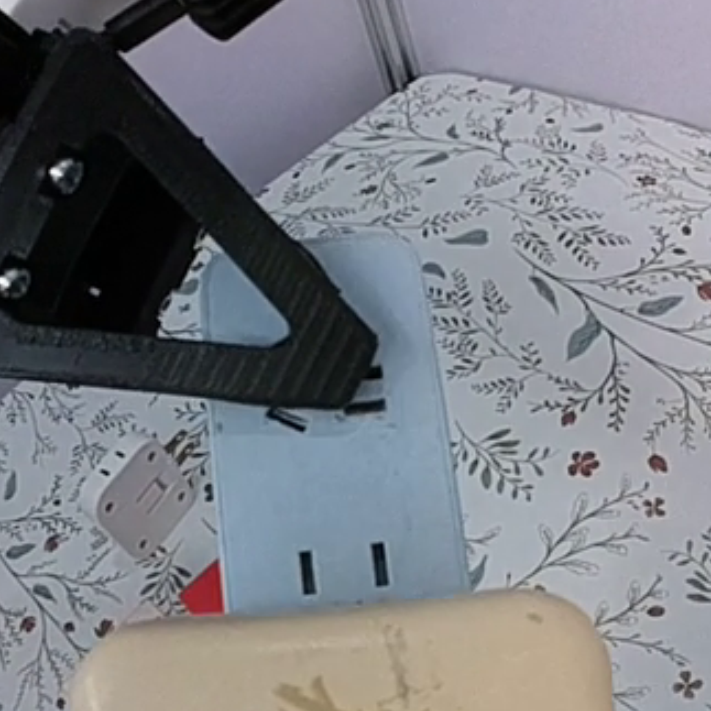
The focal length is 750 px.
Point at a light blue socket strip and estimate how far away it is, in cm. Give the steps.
Position in the image: (335, 487)
Edge pixels: (212, 435), (446, 410)
Size in the image = sqrt((446 - 212)**2 + (435 - 410)**2) = 235 px
Actual size ~ 4.3 cm
Depth = focal length * actual size / size in the image = 750 * 4.3 / 235 = 13.7 cm
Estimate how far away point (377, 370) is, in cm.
13.8
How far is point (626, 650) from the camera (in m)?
0.304
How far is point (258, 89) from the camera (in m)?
0.666
